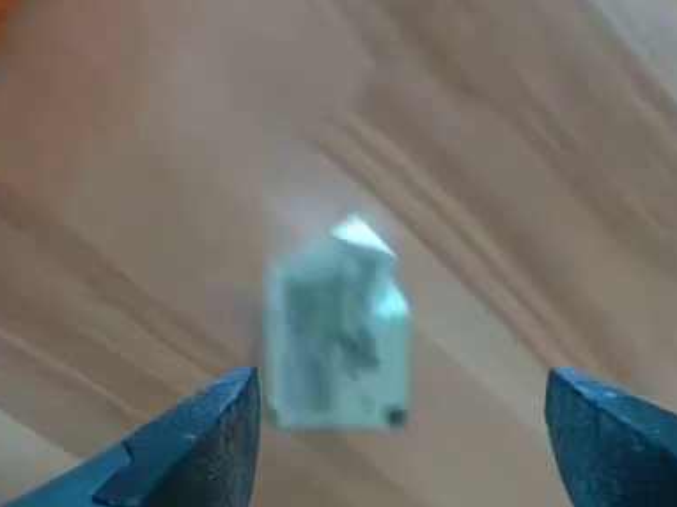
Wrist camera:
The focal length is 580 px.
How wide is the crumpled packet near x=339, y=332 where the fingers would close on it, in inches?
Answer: 1.4in
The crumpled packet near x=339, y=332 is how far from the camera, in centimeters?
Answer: 14.3cm
